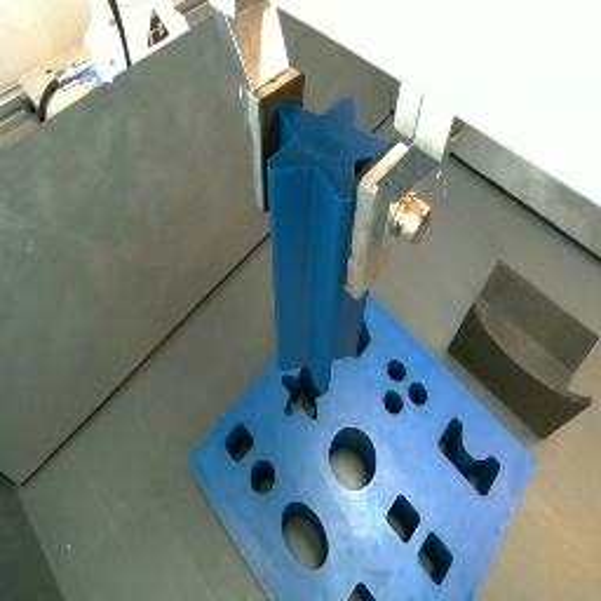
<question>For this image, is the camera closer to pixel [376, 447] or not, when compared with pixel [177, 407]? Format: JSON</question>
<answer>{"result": true}</answer>
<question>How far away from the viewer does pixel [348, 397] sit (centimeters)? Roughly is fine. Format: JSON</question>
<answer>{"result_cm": 36}</answer>
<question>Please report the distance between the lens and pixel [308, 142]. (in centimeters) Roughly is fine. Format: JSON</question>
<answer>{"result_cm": 13}</answer>
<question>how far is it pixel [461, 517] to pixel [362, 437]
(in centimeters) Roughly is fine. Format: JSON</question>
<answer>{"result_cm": 10}</answer>
